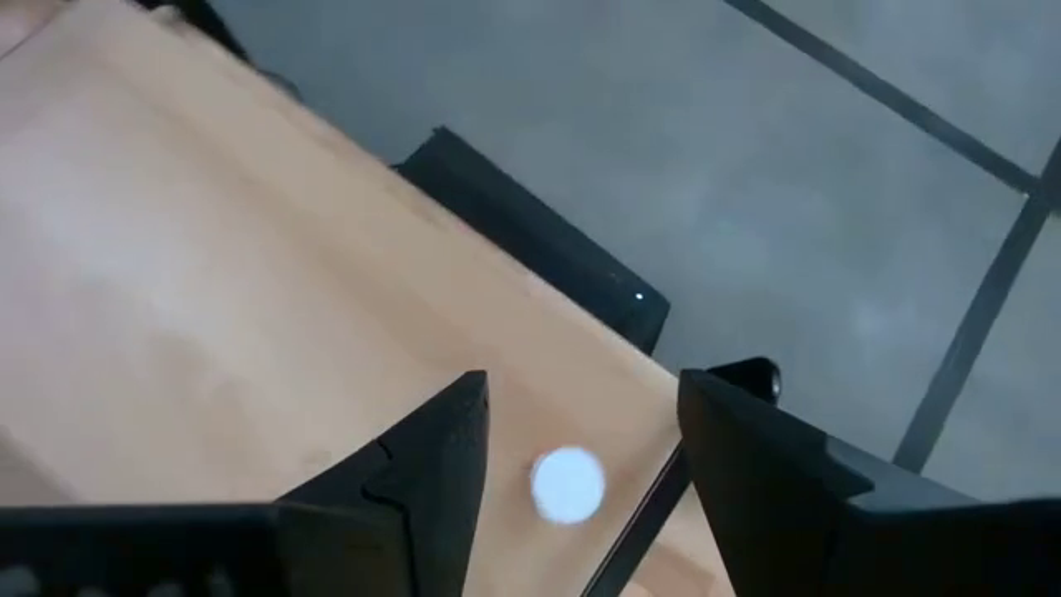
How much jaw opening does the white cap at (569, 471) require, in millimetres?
About 27 mm.

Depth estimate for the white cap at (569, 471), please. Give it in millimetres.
It's 198 mm away.

